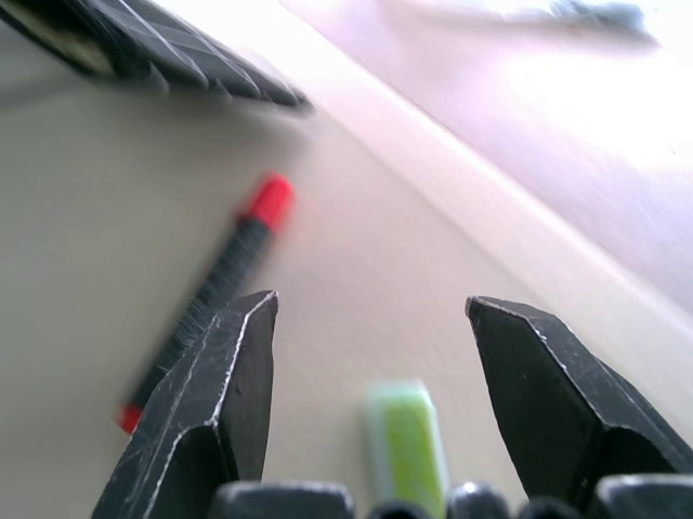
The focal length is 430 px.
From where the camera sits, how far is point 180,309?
0.575ft

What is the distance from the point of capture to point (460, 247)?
20.9cm

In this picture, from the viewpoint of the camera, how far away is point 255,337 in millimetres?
76

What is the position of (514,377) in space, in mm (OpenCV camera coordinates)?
(33, 22, 80)

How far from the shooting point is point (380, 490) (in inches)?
5.68

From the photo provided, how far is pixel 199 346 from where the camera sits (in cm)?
7.0

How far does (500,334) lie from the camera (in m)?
0.086

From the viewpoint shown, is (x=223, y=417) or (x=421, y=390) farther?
(x=421, y=390)

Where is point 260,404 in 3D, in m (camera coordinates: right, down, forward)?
(-0.014, 0.025, 0.074)

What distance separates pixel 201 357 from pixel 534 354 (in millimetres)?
55

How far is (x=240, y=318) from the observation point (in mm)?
76

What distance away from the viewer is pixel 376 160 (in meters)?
0.237

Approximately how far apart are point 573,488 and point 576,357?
0.063 feet

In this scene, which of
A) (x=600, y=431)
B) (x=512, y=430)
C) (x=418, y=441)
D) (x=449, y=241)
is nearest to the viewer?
(x=600, y=431)

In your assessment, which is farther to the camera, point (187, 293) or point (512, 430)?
point (187, 293)

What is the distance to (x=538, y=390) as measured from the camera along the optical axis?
71mm

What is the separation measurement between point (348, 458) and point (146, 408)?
0.352 feet

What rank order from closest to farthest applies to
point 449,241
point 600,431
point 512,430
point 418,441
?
point 600,431, point 512,430, point 418,441, point 449,241

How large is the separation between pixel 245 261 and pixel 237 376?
117 millimetres

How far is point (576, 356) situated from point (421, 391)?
98 millimetres

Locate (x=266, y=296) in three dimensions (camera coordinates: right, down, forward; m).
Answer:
(-0.015, 0.008, 0.089)

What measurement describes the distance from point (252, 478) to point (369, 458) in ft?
0.317
